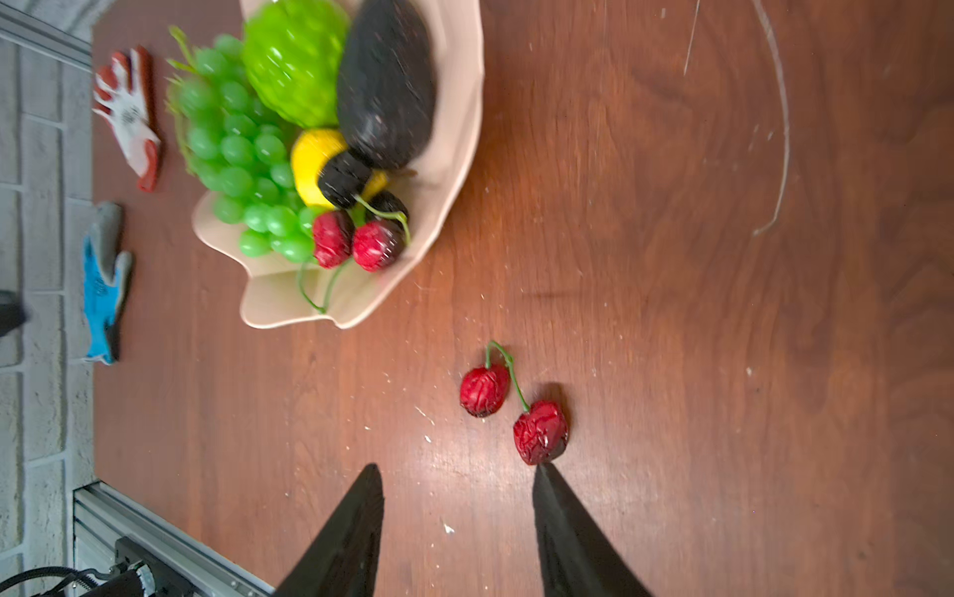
Give the up/down error between the gripper's forward axis and the bumpy lime-green ball, measured in the wrist camera view. Answer in a sentence.
Offset is 0.125 meters up.
What horizontal-and-vertical displacement aligns the gripper with the dark avocado at <385, 73>? Reply in plain English.
0.037 meters to the left and 0.105 meters up to line up with the dark avocado at <385, 73>.
Okay so which is closer to the fingers, the red cherry at <485, 386> or the fruit bowl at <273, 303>? Answer in a sentence.
The red cherry, it's closer.
How far ahead along the tool axis is the bumpy lime-green ball from the TCP? Tell me briefly.
0.176 meters ahead.
What is the distance between the camera and the dark avocado at <385, 73>? Answer in a sentence.
I'd estimate 0.180 meters.
